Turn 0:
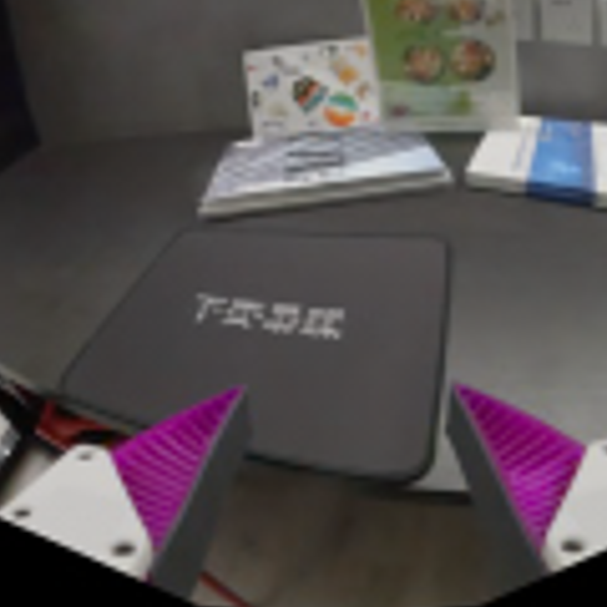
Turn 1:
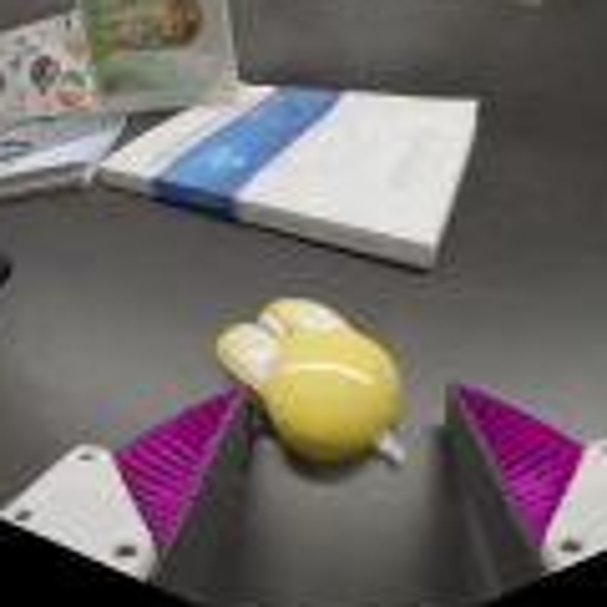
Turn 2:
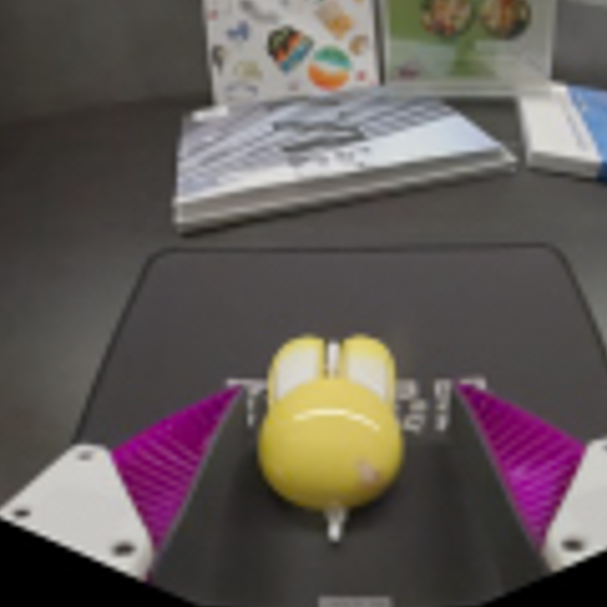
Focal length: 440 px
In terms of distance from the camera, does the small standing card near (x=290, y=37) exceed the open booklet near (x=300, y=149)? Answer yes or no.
yes
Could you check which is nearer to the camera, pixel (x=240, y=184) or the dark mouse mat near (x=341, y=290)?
dark mouse mat near (x=341, y=290)
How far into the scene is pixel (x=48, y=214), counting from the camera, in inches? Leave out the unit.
15
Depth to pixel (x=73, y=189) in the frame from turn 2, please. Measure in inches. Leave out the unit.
16
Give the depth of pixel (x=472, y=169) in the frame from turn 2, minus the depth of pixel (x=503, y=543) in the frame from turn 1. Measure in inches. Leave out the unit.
11
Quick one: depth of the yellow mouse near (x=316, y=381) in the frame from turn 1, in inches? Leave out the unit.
7
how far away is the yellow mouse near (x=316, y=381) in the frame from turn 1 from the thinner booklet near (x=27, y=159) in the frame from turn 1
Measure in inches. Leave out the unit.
17
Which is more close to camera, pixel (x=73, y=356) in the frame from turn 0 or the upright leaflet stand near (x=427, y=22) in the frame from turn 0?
pixel (x=73, y=356) in the frame from turn 0
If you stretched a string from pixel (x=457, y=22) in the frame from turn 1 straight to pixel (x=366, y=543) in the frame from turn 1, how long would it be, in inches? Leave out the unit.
20
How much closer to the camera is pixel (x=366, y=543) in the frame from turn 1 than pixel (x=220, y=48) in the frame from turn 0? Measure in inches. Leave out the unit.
21
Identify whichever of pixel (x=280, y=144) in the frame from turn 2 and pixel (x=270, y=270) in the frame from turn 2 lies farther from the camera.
pixel (x=280, y=144) in the frame from turn 2
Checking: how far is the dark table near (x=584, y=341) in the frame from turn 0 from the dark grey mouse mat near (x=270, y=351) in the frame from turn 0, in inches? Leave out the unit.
9
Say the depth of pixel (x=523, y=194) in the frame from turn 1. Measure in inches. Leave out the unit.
13
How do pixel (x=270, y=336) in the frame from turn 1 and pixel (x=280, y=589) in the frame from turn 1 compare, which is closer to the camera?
pixel (x=280, y=589) in the frame from turn 1
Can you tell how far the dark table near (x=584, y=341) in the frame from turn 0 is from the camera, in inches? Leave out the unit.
11
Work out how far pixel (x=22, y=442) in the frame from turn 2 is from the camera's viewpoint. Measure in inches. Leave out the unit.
8
